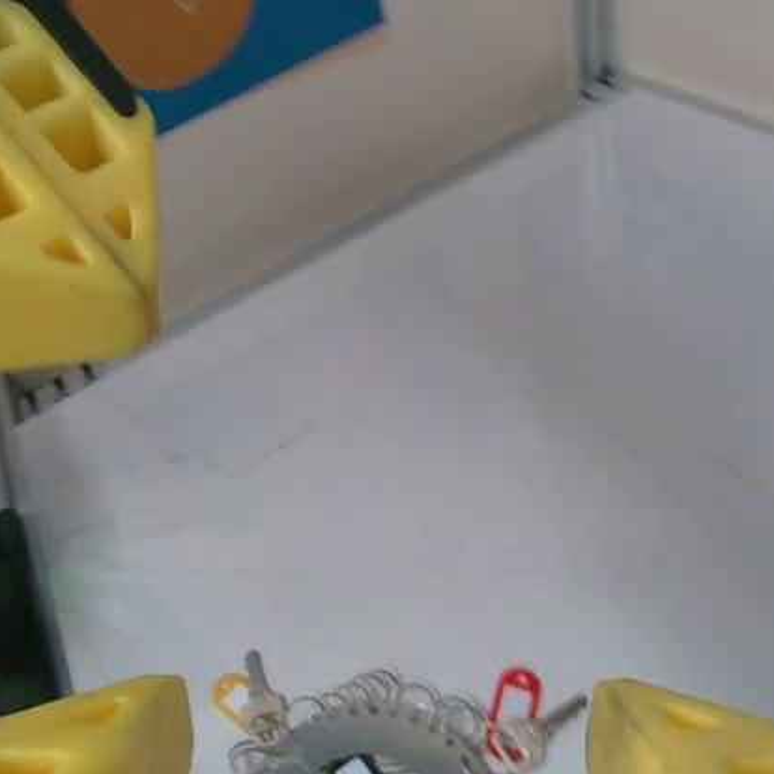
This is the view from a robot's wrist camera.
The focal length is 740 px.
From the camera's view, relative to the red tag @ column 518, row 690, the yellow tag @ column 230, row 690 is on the left.
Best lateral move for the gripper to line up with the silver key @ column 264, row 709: left.
